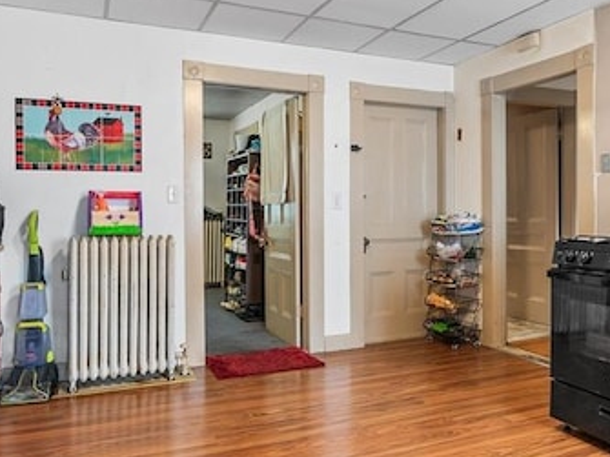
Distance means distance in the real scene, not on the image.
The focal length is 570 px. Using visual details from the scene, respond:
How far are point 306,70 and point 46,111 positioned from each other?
1.94m

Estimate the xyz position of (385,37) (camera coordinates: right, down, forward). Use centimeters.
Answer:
(62, -145, 429)

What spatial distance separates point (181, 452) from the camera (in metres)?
2.72

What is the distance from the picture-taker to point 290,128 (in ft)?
16.2

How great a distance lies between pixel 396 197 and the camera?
505 centimetres

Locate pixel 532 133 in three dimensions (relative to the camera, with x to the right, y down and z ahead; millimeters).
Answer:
(2367, -980, 5762)

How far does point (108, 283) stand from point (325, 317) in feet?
5.79

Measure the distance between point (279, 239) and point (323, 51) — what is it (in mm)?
1704

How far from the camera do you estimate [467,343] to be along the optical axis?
4.82 meters

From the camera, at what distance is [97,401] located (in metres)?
3.52

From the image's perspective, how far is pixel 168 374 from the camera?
395cm

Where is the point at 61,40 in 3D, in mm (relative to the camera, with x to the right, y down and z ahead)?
(-1628, -1261, 3930)

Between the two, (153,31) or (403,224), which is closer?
(153,31)

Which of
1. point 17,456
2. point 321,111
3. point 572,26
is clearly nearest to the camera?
point 17,456

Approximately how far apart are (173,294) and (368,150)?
209 centimetres

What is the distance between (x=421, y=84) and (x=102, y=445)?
149 inches

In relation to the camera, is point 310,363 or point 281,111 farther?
point 281,111

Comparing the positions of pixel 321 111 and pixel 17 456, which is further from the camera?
pixel 321 111

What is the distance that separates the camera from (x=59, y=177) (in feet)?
12.9

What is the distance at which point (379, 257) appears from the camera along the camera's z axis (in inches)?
196

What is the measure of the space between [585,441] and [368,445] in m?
1.07

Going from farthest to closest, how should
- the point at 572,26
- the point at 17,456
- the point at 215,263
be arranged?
the point at 215,263 → the point at 572,26 → the point at 17,456

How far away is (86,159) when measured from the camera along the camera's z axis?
3.98 meters
